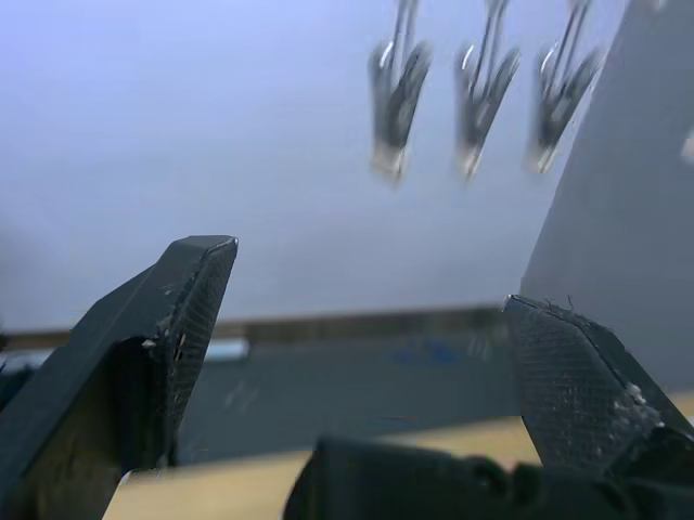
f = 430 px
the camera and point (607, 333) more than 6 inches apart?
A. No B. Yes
A
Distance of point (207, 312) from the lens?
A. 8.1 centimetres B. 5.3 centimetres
A
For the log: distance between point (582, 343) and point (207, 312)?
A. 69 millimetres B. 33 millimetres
A
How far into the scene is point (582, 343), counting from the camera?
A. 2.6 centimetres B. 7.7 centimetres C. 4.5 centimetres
B
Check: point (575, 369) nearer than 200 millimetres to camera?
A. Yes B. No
A
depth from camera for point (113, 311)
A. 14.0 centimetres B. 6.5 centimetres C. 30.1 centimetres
B
